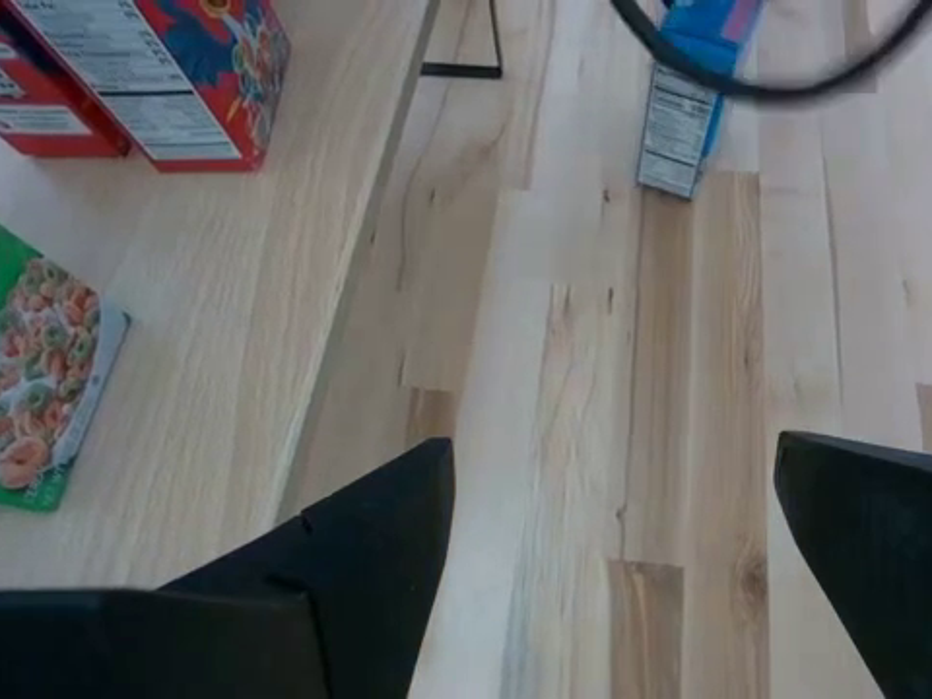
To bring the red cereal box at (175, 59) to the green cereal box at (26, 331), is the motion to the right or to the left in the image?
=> Left.
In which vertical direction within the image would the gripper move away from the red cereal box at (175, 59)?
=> Down.
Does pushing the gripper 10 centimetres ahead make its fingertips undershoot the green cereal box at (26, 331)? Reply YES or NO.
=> NO.
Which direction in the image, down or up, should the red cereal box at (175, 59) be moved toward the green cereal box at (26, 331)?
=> Down.
